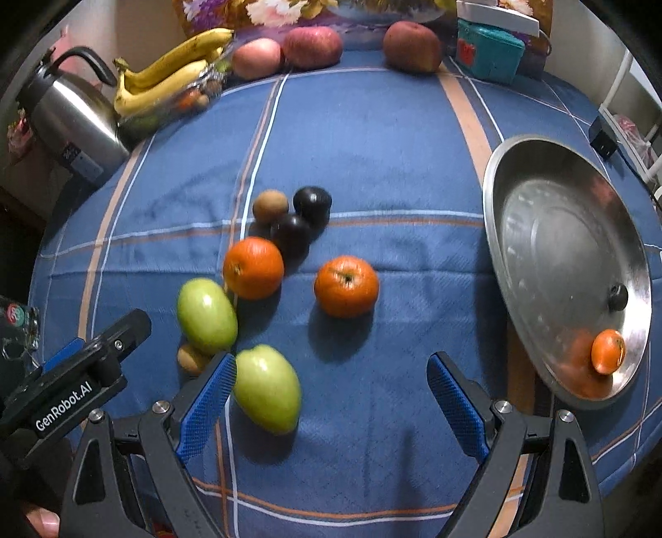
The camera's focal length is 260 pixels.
Which is closest to the camera between the green mango at column 267, row 389 and the spot at pixel column 218, row 118? the green mango at column 267, row 389
the camera and the plate at column 492, row 199 less than 20 centimetres apart? Return a boolean. true
From the camera, how far is the spot at pixel column 304, row 376? ~15.1 centimetres
So how far away from us is the spot at pixel column 493, row 255 in this picture? ~12.2 centimetres
Compute the norm of the vector from the plate at column 492, row 199 to the spot at pixel column 218, row 118. ~30.3 centimetres
Along the optical axis, what's the offset from the spot at pixel column 483, row 271 to the spot at pixel column 177, row 219? ~5.1 centimetres
Find how much deeper the spot at pixel column 171, row 188 is than the spot at pixel column 253, row 250 in this image. ~7.2 centimetres
How long would a straight line from the spot at pixel column 253, row 250 to the green mango at column 267, row 389 be? ~7.9 centimetres
